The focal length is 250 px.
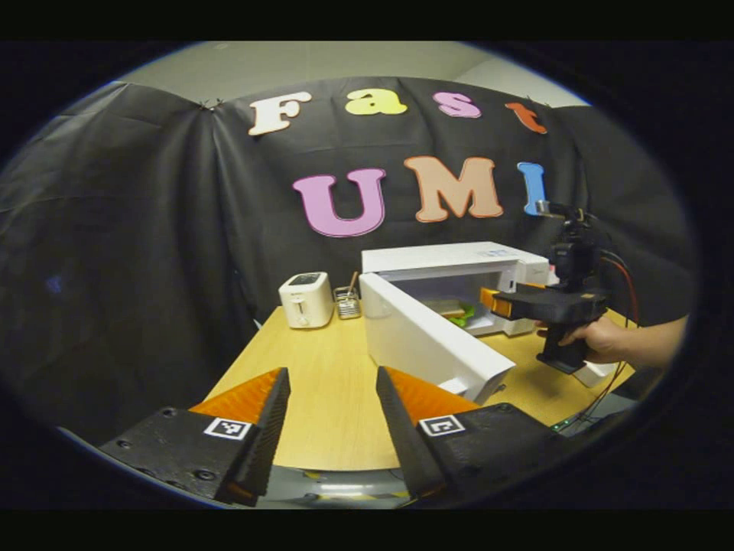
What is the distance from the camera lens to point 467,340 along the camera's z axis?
214 mm

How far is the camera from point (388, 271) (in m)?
0.499

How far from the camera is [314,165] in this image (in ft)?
2.578

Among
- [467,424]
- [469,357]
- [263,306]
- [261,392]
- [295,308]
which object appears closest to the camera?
[467,424]

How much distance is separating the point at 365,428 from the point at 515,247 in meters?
0.914

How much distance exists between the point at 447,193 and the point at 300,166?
1.803 ft

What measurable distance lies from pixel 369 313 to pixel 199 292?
61.3 cm

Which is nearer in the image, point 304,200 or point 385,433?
point 385,433

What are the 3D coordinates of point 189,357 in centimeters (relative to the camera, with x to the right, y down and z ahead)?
(-57.5, 31.2, 60.6)

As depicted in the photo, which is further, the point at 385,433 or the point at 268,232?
the point at 268,232

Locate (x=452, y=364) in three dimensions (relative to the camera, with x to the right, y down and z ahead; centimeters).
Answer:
(8.3, 9.3, 20.5)

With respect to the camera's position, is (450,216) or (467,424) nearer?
(467,424)

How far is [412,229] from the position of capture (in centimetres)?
87.4

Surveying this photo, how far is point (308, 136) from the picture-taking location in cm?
74.4

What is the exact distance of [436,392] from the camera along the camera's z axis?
10.7cm

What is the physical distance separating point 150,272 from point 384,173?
0.855 meters

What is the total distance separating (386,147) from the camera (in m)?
0.773

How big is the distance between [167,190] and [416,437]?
2.946 feet

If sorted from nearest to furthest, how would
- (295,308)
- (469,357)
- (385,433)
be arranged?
(469,357) < (385,433) < (295,308)

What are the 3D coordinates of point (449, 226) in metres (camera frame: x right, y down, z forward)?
(0.314, -0.206, 0.870)

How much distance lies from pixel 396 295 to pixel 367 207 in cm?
57.2

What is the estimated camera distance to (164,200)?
54.0 centimetres

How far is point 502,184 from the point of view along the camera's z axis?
0.806 m
